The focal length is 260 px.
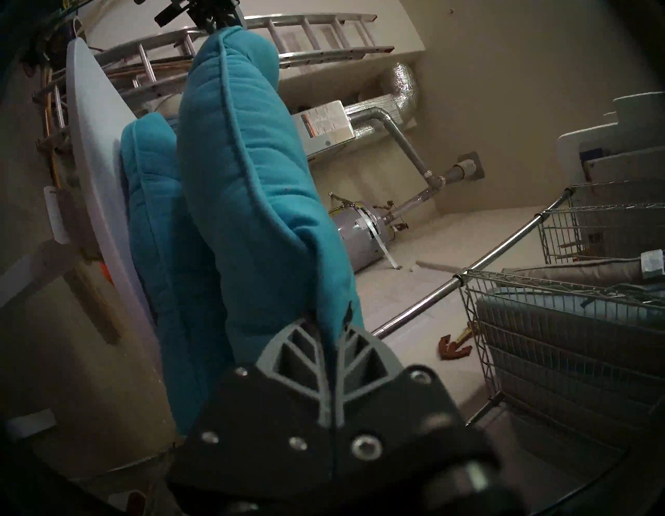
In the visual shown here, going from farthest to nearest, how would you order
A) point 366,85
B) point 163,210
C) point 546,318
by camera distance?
point 366,85
point 546,318
point 163,210

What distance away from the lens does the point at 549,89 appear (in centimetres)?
148.8

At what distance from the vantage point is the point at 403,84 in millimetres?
2415

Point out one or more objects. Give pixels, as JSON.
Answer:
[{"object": "teal cushion", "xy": [248, 186]}]

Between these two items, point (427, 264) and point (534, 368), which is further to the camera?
point (427, 264)

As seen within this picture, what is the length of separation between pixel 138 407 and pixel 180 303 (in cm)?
135.0

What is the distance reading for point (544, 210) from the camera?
67.4 cm

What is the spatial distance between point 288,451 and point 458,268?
1.913m

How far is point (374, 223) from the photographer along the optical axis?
236.8cm

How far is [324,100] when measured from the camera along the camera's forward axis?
258.8 cm

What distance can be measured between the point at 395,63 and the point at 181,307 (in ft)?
9.736

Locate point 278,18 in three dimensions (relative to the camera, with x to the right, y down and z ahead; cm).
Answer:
(-37.8, -172.8, 160.7)

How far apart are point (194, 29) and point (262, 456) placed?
6.941ft

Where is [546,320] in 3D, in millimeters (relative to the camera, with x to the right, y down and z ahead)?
(419, 133, 425)

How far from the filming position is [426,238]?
2.595 metres

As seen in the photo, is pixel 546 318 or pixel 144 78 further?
pixel 144 78

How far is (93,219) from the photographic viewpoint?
247 mm

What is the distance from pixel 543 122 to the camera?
5.489 feet
